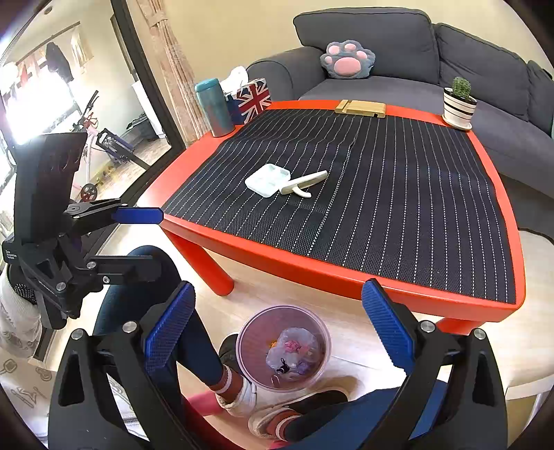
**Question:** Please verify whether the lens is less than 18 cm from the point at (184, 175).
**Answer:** No

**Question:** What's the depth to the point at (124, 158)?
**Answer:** It's roughly 135.0 cm from the lens.

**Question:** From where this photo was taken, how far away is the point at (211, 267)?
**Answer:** I'd estimate 65.8 cm.

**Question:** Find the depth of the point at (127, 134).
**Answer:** I'd estimate 215.0 cm.

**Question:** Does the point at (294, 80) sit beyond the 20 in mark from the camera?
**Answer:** Yes

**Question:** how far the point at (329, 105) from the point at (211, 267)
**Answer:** About 60.8 cm, straight-line.

